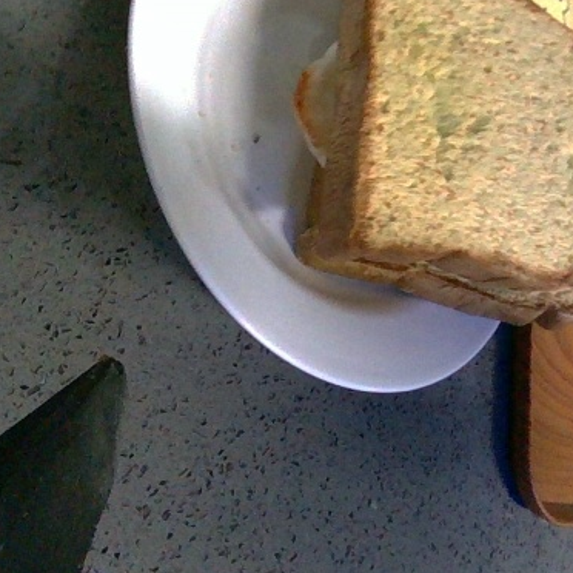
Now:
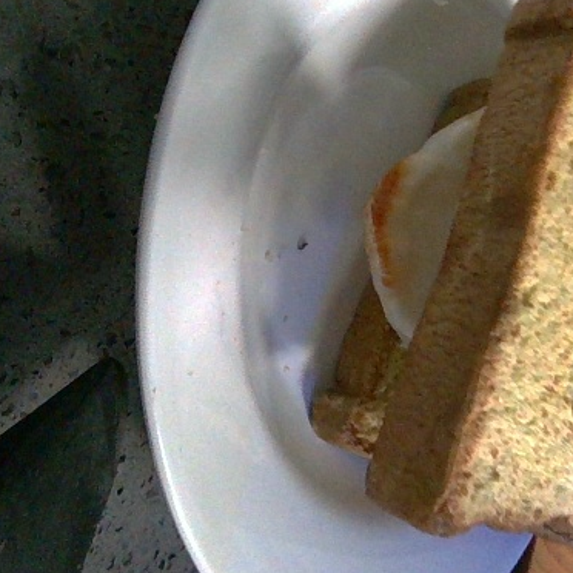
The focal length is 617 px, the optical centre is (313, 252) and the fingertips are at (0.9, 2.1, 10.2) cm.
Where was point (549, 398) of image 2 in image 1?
[422, 170]
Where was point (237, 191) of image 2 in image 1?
[192, 94]
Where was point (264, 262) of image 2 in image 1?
[231, 151]
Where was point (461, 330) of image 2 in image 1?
[347, 136]
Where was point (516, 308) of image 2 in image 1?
[376, 114]
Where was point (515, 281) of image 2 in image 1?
[370, 97]
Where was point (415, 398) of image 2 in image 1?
[331, 187]
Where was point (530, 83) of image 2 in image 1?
out of view
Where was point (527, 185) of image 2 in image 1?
[363, 40]
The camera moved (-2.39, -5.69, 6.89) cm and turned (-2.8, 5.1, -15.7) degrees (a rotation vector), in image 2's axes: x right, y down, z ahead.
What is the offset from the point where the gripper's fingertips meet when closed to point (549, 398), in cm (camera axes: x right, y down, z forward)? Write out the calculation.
Match in image 1: (422, 170)
Lens distortion: small
Without the rotation = (422, 170) rotated by (2.8, -5.1, 15.7) degrees = (389, 166)
Parallax in y = 166 - 398 = -232 px
Pixels from centre = 166 - 252 = -86 px
Depth = (focal length · move down - pixels from centre · move ahead) / parallax = (617 · (-5.69) - (-86) · 6.89) / (-232) = (-3510.73 - (-592.54)) / (-232) = -2918.19 / (-232) = 12.6 cm
Right of the camera = (x - centre x) · depth / focal length = (549 - 313) · 12.6 / 617 = 4.8 cm
Down from the camera = (y - centre y) · depth / focal length = (398 - 252) · 12.6 / 617 = 3.0 cm
From the fingertips = (right, down, depth) - fingertips = (4.8, 3.0, 12.6) - (0.9, 2.1, 10.2) = (3.9, 0.9, 2.4) cm
Between the fingers? no
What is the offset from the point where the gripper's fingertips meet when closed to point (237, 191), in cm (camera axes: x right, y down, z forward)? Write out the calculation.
Match in image 1: (192, 94)
Lens distortion: small
Without the rotation = (192, 94) rotated by (2.8, -5.1, 15.7) degrees = (186, 23)
Parallax in y = 23 - 191 = -168 px
Pixels from centre = 23 - 252 = -229 px
Depth = (focal length · move down - pixels from centre · move ahead) / parallax = (617 · (-5.69) - (-229) · 6.89) / (-168) = (-3510.73 - (-1577.81)) / (-168) = -1932.92 / (-168) = 11.5 cm
Right of the camera = (x - centre x) · depth / focal length = (237 - 313) · 11.5 / 617 = -1.4 cm
Down from the camera = (y - centre y) · depth / focal length = (191 - 252) · 11.5 / 617 = -1.1 cm
From the fingertips = (right, down, depth) - fingertips = (-1.4, -1.1, 11.5) - (0.9, 2.1, 10.2) = (-2.3, -3.2, 1.3) cm
Between the fingers? no
